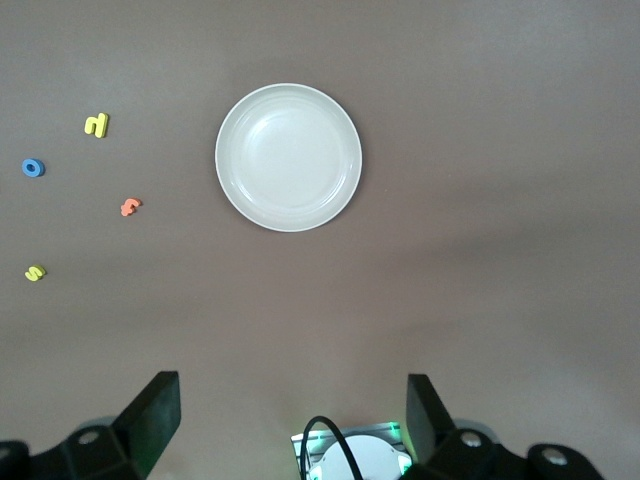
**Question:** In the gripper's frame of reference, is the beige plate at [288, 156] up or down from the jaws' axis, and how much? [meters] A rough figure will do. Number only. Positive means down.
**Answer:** -0.13

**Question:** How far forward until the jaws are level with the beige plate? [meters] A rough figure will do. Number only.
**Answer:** 0.40

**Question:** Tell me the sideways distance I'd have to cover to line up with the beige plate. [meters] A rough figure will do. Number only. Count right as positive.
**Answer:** -0.03

